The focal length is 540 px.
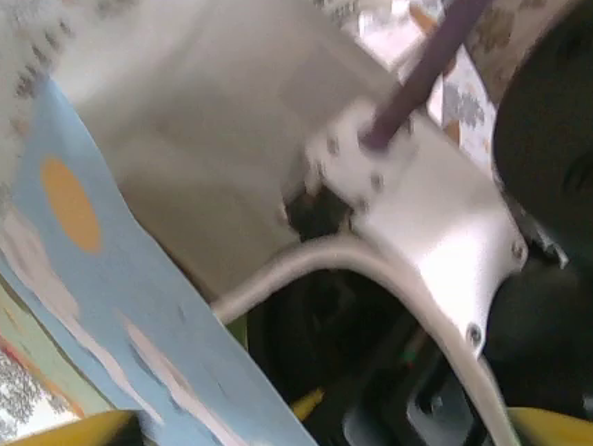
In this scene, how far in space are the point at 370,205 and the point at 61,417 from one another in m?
0.300

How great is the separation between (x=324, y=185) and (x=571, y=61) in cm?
6.4

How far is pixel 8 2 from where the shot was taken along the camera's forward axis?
455mm

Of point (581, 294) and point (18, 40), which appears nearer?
point (581, 294)

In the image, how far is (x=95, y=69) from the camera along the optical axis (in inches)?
6.56

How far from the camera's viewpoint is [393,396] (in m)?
0.140

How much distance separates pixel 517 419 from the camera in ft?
0.281

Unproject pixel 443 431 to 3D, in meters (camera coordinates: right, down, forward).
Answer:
(0.038, 0.054, 0.138)

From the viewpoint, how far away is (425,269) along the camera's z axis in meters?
0.136

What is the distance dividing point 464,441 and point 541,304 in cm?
4.2

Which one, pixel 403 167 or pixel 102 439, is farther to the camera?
pixel 403 167

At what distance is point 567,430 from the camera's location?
79mm

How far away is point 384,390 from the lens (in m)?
0.148

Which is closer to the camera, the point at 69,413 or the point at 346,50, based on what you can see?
the point at 346,50

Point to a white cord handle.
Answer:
(305, 261)

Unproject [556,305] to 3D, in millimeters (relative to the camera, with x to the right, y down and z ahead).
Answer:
(66, 21, 135)

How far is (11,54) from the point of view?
0.437 metres
